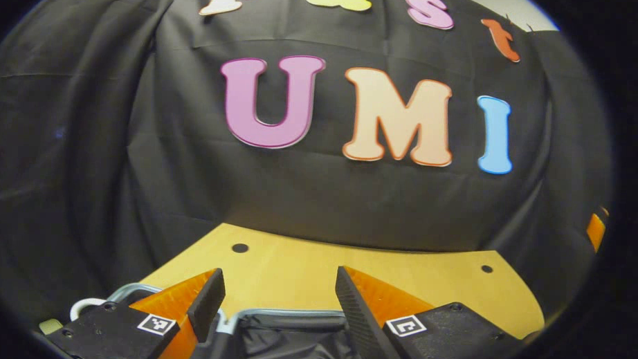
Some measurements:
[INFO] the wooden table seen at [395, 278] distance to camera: 534 mm
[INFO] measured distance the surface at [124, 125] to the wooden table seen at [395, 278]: 1087 mm
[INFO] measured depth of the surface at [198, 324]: 73 mm
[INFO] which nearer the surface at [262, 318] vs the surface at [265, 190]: The surface at [262, 318]
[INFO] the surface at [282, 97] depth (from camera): 576 mm
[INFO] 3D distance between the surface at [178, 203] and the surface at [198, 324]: 777 mm
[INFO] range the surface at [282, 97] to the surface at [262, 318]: 603 mm
